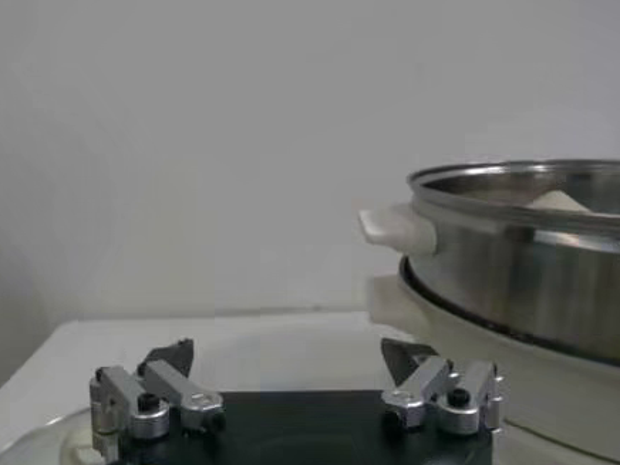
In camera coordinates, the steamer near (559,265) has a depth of 0.25 m.
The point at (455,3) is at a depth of 0.61 m.
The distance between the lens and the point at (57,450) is 0.37 m.
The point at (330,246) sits 0.66 m from the camera.
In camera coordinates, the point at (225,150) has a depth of 0.61 m.
